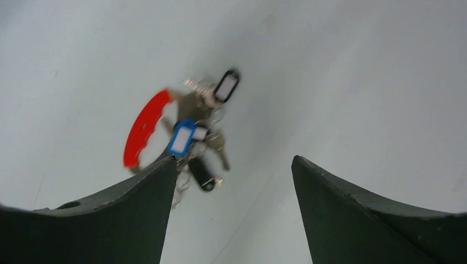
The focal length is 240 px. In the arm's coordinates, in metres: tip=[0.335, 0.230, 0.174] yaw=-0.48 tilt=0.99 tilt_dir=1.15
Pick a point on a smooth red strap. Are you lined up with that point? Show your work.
Smooth red strap: at (141, 131)
Going straight down, the gripper lands at: (247, 159)
Offset right in the image ≈ -0.144 m
Offset up in the image ≈ 0.037 m
Image right, in the arm's axes = (cos(yaw), sin(yaw)) = (cos(-0.48), sin(-0.48)) = (0.887, -0.462)
Image up, in the arm's axes = (-sin(yaw), cos(yaw)) = (0.462, 0.887)
Move = offset right × image right + offset up × image up = -0.144 × (0.887, -0.462) + 0.037 × (0.462, 0.887) = (-0.111, 0.099) m
Goal = tip + move = (0.335, 0.230) + (-0.111, 0.099) = (0.224, 0.329) m
Distance to move = √((-0.111)² + 0.099²) = 0.149 m
Lined up (within 0.02 m)? 0.149 ≥ 0.02, so no
